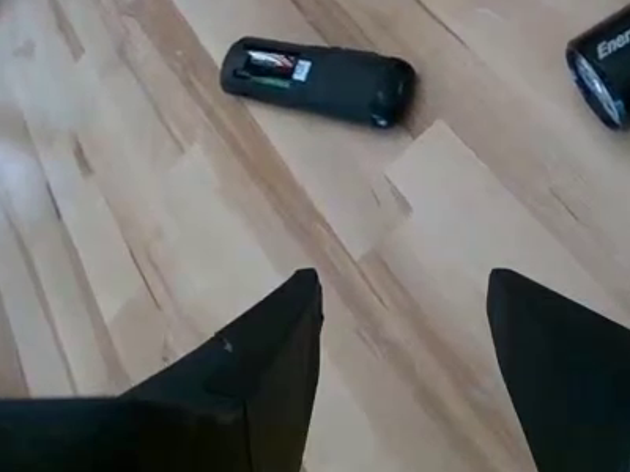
I'd like the distance from the camera to the black remote control. Answer: 29.0cm from the camera.
Looking at the picture, what's the actual width of the black remote control? Answer: roughly 3.8cm
